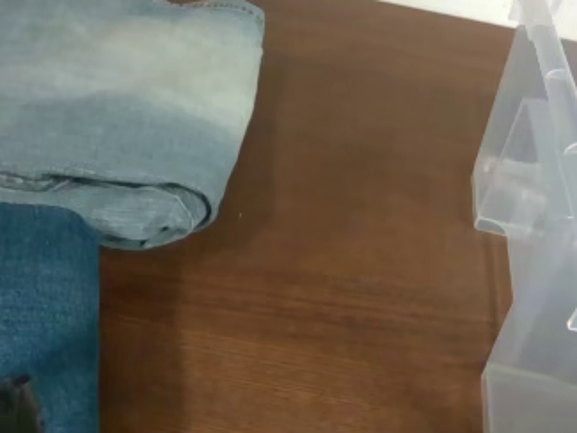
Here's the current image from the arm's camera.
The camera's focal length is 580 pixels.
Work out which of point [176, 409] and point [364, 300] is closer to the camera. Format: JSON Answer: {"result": "point [176, 409]"}
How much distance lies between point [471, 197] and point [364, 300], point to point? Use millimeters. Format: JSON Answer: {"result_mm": 120}
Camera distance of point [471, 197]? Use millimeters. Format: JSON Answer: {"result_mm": 371}
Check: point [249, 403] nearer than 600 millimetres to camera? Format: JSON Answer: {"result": true}
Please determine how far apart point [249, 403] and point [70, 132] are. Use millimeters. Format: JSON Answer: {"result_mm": 158}
